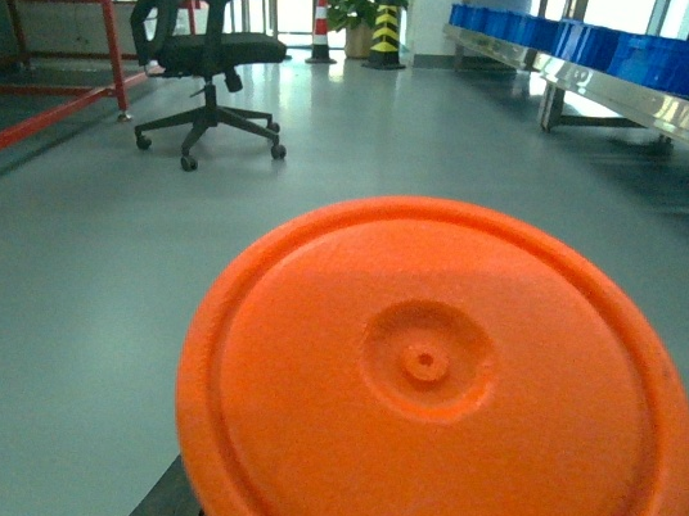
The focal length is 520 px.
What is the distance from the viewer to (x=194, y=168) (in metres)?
1.997

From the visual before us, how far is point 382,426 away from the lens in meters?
0.066

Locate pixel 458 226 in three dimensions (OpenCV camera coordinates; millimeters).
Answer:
(15, -4, 71)

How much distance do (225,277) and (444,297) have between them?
2.9cm

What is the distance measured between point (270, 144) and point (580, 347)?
2355 millimetres

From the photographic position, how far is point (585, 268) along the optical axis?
0.227ft

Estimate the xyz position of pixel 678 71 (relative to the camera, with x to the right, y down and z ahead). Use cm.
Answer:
(102.9, -57.8, 165.3)

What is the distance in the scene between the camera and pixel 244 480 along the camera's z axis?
0.207ft

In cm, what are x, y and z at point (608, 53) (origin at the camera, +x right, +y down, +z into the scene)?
(101.0, -78.6, 204.6)

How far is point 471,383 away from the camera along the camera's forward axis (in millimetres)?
68

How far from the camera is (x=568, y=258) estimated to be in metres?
0.070

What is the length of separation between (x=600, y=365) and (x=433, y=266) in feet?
0.080

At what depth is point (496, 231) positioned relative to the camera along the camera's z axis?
0.231 ft

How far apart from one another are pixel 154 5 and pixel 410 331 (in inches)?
84.07

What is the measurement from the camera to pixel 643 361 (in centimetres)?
6.5

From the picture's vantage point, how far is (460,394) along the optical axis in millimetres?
67

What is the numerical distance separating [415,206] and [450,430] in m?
0.030
